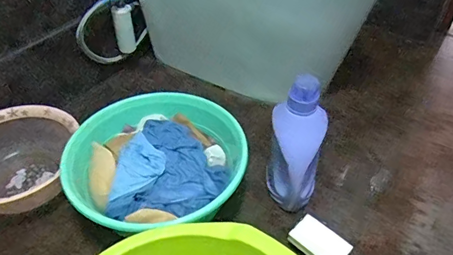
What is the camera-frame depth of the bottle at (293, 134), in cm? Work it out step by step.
Opposite edges: (305, 73), (292, 212)
Physical size across the line of sight ~ 29.1 cm
Size in the image = sqrt((305 - 292)**2 + (212 - 73)**2) = 140 px
Focal length ~ 390 px
Distance from the camera = focal length * physical size / size in the image = 390 * 29.1 / 140 = 81.1 cm
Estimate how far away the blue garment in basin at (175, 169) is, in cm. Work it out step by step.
Opposite edges: (114, 176), (230, 175)
Physical size across the line of sight ~ 25.9 cm
Size in the image = sqrt((230 - 114)**2 + (176 - 175)**2) = 116 px
Distance from the camera = focal length * physical size / size in the image = 390 * 25.9 / 116 = 87.1 cm
